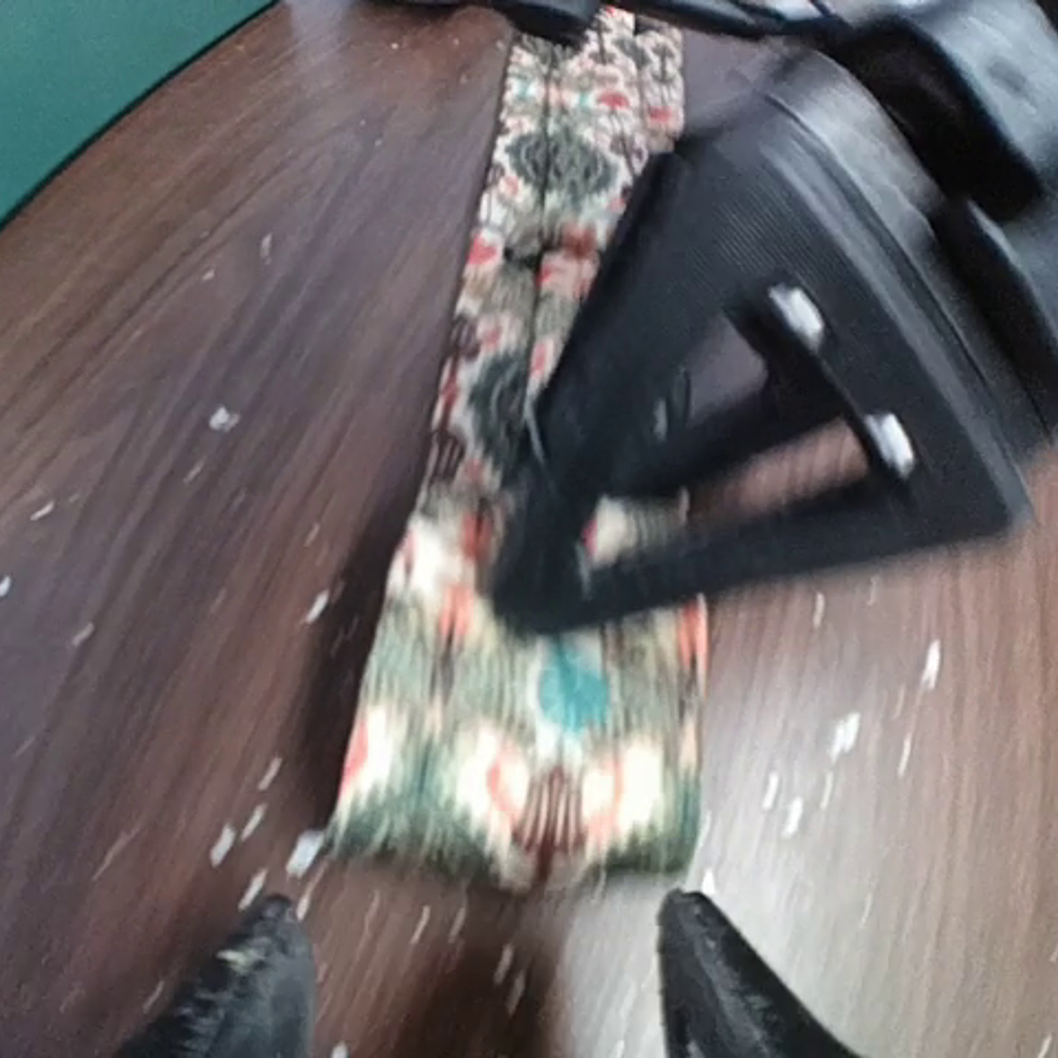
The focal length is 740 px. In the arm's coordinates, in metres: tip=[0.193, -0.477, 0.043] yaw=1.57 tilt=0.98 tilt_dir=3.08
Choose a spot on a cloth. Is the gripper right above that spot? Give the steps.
Cloth: pixel (512, 761)
Spot straight below the gripper: (471, 933)
Gap right in the picture ≈ 0.004 m
Gap up in the picture ≈ 0.025 m
Picture right, in the arm's axes = (cos(yaw), sin(yaw)) = (cos(1.57), sin(1.57)) = (0.001, 1.000)
Picture up, in the arm's axes = (-sin(yaw), cos(yaw)) = (-1.000, 0.001)
Move = gap right * picture right + gap up * picture up = 0.004 * (0.001, 1.000) + 0.025 * (-1.000, 0.001) = (-0.025, 0.004) m
Goal = tip + move = (0.193, -0.477) + (-0.025, 0.004) = (0.168, -0.473) m
Length of the move = sqrt((-0.025)^2 + 0.004^2) = 0.025 m
Lined up (within 0.02 m)? 0.025 >= 0.02, so no
